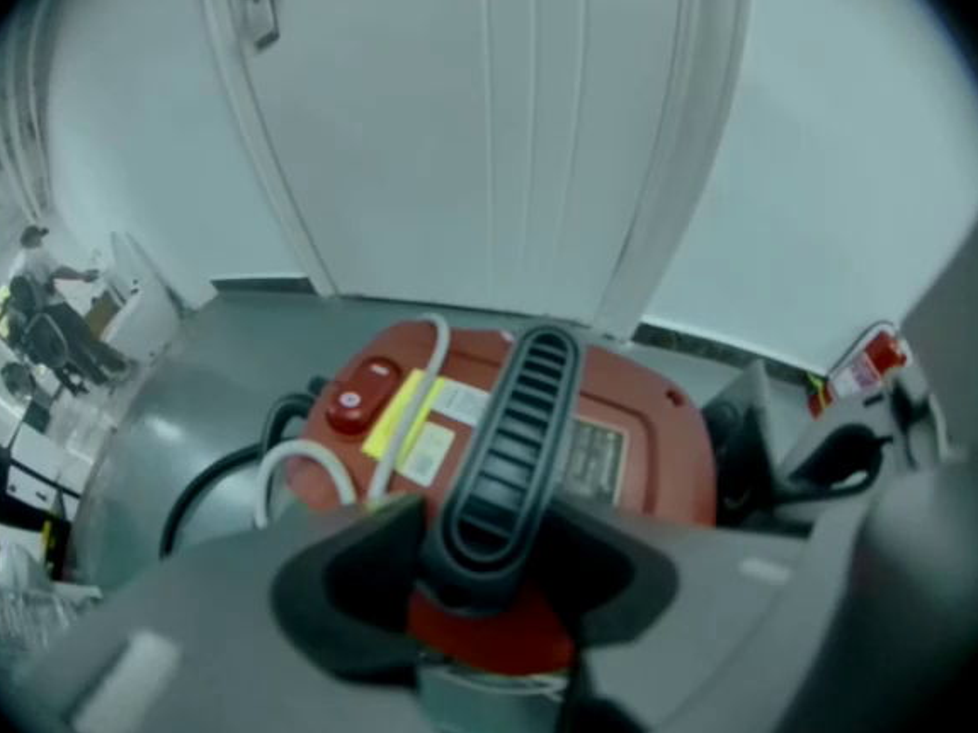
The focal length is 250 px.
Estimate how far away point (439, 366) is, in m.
0.156
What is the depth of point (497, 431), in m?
0.091
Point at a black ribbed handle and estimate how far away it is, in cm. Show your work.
Position in the image: (506, 427)
Endpoints: (466, 453), (555, 488)
Size in the image = sqrt((555 - 466)^2 + (488 - 453)^2) = 96 px
Physical size: about 3.2 cm
Distance from the camera = focal length * physical size / size in the image = 250 * 3.2 / 96 = 8.3 cm
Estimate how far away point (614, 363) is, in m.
0.150
